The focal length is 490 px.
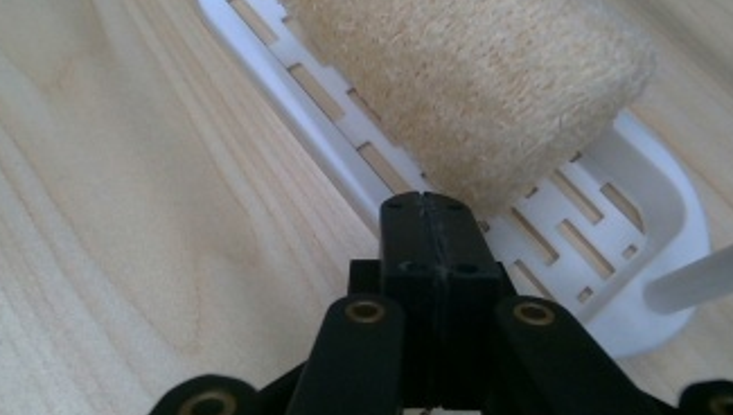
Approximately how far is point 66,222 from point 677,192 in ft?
0.489

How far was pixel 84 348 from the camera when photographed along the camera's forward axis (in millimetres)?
108

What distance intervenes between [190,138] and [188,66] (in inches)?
0.94

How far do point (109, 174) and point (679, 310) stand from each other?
13.5 centimetres

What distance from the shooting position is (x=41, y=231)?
0.383ft

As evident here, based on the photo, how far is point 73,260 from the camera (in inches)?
4.52

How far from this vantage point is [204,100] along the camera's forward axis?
0.134m

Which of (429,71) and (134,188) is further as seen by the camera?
(134,188)

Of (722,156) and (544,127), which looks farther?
(722,156)

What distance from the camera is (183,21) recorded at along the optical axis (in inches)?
5.68

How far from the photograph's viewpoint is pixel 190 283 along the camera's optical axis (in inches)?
4.53

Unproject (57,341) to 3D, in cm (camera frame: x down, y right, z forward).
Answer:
(2.9, -6.7, 10.8)

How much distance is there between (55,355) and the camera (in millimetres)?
107

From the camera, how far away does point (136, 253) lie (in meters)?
0.117

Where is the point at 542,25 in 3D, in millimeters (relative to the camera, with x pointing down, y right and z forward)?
(-33, 32, 88)

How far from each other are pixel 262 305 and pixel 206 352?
1.6cm

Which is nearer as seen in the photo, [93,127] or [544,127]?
[544,127]

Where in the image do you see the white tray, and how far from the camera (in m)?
[648, 179], 0.124 m
